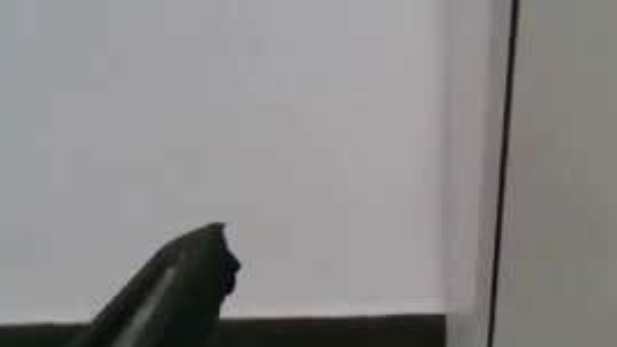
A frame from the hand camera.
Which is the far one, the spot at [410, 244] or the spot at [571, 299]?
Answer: The spot at [410, 244]
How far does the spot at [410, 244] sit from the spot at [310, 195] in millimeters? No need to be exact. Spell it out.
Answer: One hundred four millimetres
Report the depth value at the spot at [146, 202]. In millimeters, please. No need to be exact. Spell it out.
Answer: Six hundred ninety-five millimetres
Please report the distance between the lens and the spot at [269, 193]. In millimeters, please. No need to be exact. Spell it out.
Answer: Six hundred eighty-one millimetres
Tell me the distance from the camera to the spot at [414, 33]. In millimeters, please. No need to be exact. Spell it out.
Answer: Five hundred ninety-one millimetres
